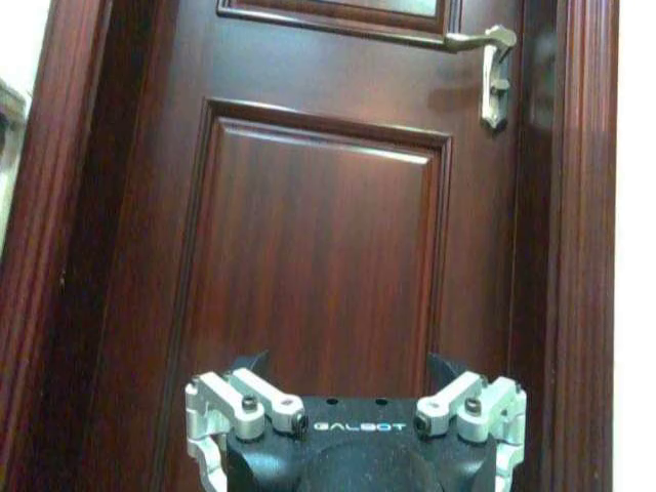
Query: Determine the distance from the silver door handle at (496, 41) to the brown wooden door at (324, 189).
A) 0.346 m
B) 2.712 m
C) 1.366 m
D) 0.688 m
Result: A
